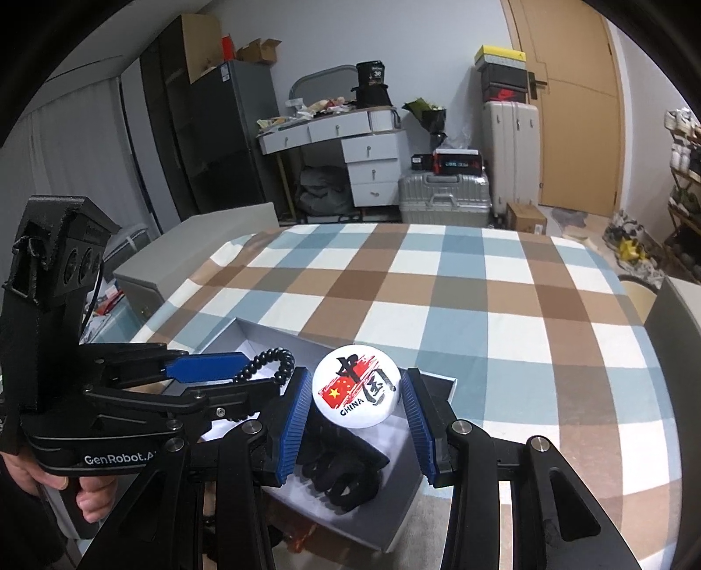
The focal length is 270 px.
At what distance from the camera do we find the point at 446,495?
13.5 cm

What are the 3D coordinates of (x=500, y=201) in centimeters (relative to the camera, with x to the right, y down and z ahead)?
(79.3, -57.7, 128.7)

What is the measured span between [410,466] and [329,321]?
0.582 feet

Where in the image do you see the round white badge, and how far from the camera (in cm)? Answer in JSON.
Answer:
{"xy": [357, 386], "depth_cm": 12.1}

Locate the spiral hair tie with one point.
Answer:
[266,358]

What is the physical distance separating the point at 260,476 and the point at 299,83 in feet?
7.58

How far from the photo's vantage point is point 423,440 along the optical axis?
3.05 inches

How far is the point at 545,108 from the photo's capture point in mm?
1146

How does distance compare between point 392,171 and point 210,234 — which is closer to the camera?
point 210,234

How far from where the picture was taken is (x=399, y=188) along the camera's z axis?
4.262 feet

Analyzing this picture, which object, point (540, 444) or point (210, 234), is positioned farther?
point (210, 234)

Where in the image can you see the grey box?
(443, 390)

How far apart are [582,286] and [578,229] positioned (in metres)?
1.54

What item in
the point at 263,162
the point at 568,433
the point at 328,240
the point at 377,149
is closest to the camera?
the point at 568,433

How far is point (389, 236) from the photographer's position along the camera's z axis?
0.44 metres

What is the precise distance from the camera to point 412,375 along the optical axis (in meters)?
0.11

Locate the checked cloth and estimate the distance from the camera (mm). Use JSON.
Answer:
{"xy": [482, 307], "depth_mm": 268}

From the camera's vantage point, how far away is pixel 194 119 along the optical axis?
1.51m

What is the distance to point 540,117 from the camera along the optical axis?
120.9 centimetres

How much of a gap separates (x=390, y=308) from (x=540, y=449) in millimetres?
238

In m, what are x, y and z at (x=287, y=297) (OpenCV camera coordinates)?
(-0.092, -0.010, 0.344)
